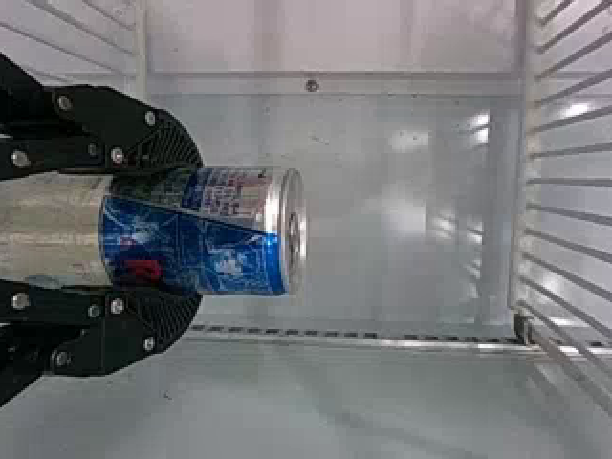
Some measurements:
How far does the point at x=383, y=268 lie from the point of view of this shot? 12.1 in
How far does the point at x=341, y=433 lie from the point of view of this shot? 7.4 in
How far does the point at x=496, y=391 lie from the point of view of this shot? 8.7 in
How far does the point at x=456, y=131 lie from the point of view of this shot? 11.3 in
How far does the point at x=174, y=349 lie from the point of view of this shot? 11.2 in
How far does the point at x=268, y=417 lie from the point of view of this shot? 8.0 in
